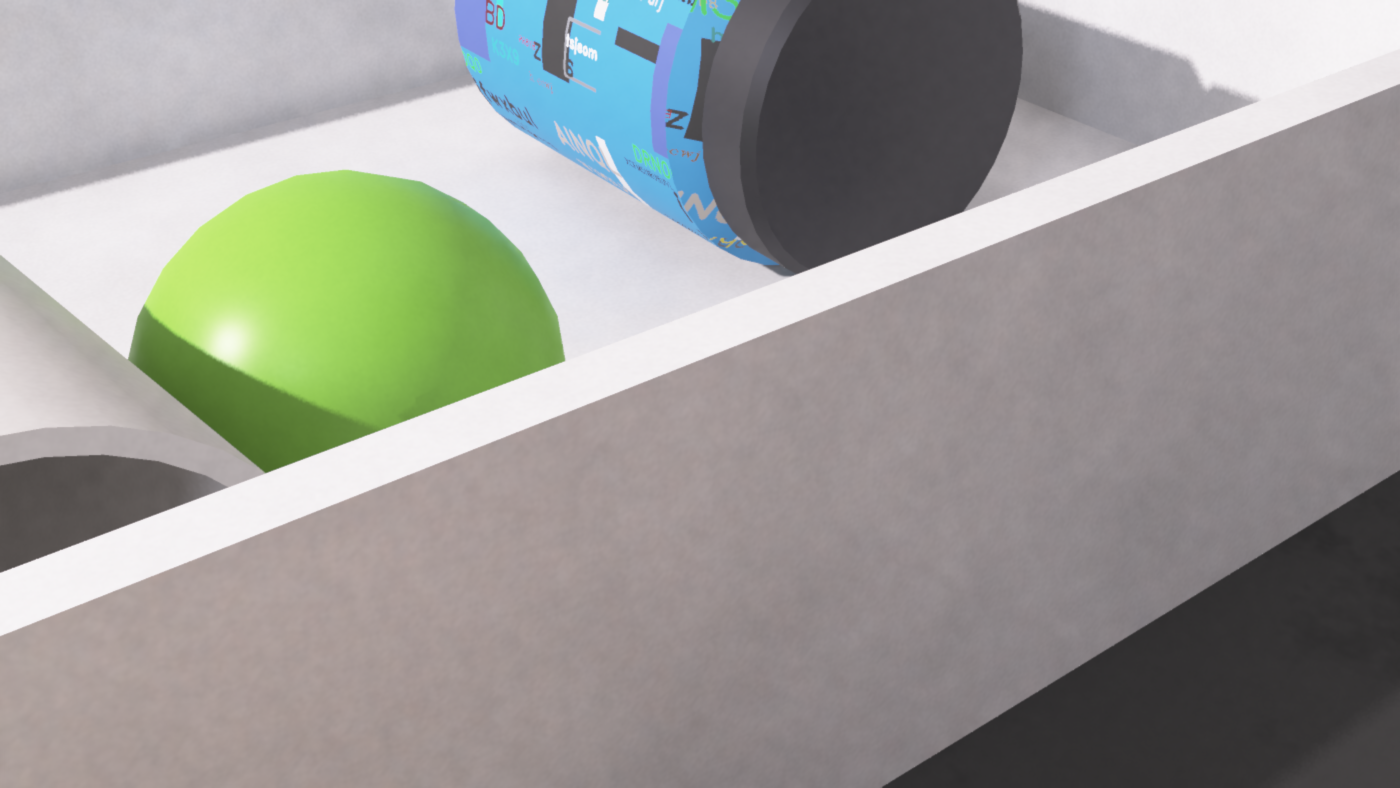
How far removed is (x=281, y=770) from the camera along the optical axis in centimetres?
13.6

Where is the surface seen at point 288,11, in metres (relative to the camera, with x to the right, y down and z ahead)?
(-0.100, -0.092, 0.374)

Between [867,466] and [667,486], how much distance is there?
28mm

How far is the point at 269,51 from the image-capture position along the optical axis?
0.375 m

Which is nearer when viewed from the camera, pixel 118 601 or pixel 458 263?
pixel 118 601

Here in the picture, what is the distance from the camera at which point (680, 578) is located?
0.158 meters

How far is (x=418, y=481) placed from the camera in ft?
0.432

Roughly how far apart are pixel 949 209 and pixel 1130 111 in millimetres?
84

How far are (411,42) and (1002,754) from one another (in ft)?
0.863

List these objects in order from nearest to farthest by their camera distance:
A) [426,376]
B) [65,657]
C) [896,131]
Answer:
[65,657] < [426,376] < [896,131]

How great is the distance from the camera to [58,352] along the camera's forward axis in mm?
161

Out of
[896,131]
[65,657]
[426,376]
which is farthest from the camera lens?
[896,131]

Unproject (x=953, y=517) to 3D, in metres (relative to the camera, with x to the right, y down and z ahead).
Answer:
(0.030, 0.015, 0.184)

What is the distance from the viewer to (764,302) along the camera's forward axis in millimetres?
155

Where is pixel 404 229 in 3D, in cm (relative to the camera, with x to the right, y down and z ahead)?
(-3.8, -2.1, 20.2)

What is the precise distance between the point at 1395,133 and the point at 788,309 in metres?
0.105

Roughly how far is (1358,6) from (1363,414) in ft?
0.361

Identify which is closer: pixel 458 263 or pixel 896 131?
pixel 458 263

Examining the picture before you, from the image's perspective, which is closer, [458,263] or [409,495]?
[409,495]

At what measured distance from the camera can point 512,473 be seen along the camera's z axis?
138 mm

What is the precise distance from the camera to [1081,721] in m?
0.210

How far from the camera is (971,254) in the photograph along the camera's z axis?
0.539 feet
